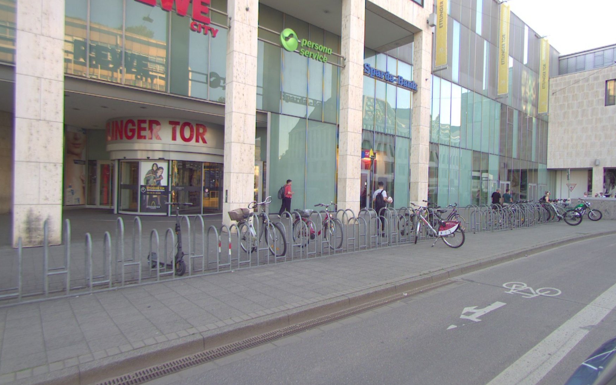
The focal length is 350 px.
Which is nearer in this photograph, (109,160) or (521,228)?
(521,228)

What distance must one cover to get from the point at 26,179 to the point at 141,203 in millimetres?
7823

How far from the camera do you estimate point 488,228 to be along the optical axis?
13.5m

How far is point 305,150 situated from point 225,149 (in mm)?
6311

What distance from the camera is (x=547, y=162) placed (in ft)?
128

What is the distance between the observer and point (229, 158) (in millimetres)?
10947

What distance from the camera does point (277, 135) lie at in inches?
626

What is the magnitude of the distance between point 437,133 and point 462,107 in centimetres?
396

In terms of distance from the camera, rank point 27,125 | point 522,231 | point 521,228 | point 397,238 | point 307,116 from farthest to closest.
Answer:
point 307,116, point 521,228, point 522,231, point 397,238, point 27,125

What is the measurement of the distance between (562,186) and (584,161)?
499 cm

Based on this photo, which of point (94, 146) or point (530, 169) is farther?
point (530, 169)

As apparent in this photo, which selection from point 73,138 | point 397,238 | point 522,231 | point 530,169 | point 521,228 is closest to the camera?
point 397,238

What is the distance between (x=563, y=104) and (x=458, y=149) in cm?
2109

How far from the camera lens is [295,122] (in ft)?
54.0

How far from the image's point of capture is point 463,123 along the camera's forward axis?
86.8 feet

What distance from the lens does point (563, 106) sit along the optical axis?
37.8 metres

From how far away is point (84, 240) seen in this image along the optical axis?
28.8ft

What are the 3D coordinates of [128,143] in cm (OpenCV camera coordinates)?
(-767, -201, 1508)

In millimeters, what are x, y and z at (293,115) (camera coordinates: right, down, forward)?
(-682, -3470, 16401)

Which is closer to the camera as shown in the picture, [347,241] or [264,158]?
[347,241]

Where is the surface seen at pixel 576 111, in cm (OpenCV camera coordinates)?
(2842, -825, 3685)

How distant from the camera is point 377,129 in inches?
794

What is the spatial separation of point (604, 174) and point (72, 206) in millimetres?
45356
